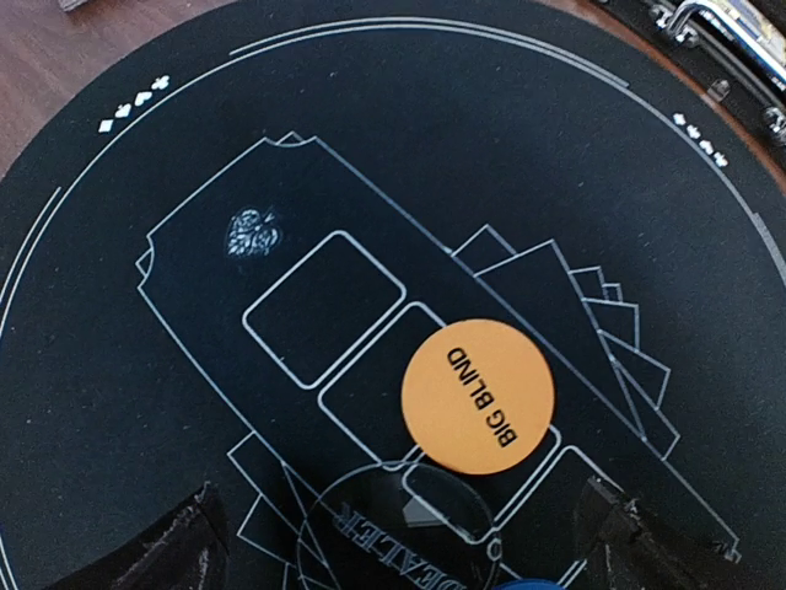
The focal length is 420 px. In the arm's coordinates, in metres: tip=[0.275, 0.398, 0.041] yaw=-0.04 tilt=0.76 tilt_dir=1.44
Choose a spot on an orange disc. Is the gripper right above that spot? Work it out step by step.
Orange disc: at (479, 384)
Going straight down, the gripper lands at: (399, 500)
Gap right in the image ≈ 0.025 m
Gap up in the image ≈ 0.035 m
Image right, in the arm's axes = (cos(yaw), sin(yaw)) = (cos(-0.04), sin(-0.04)) = (0.999, -0.040)
Image up, in the arm's axes = (-sin(yaw), cos(yaw)) = (0.040, 0.999)
Move = gap right × image right + gap up × image up = 0.025 × (0.999, -0.040) + 0.035 × (0.040, 0.999) = (0.026, 0.034) m
Goal = tip + move = (0.275, 0.398) + (0.026, 0.034) = (0.301, 0.432) m
Length of the move = √(0.026² + 0.034²) = 0.043 m
Lined up (within 0.02 m)? 0.043 ≥ 0.02, so no
